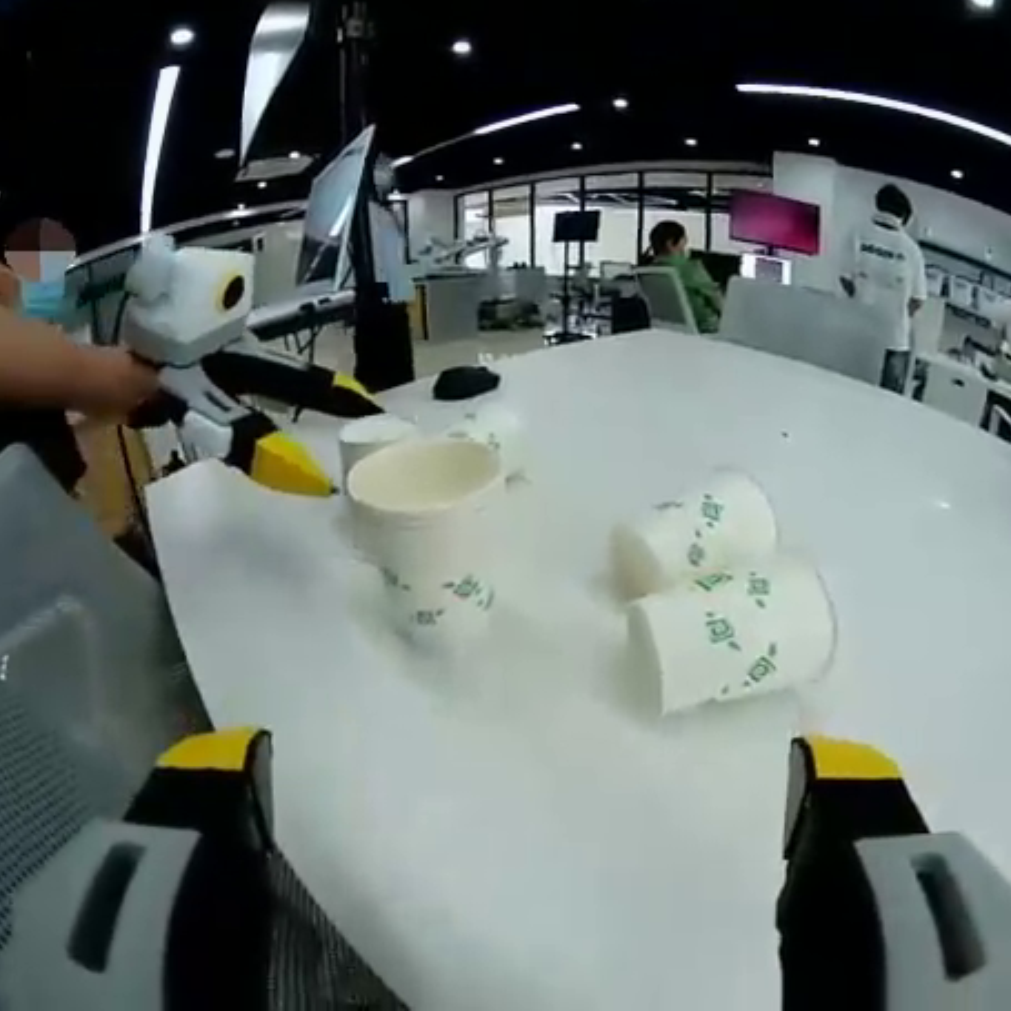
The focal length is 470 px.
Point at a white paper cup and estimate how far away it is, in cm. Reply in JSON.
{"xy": [496, 427], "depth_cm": 35.9}
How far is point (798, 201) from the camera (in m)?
2.051
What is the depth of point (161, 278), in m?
0.177
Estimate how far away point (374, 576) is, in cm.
29.7
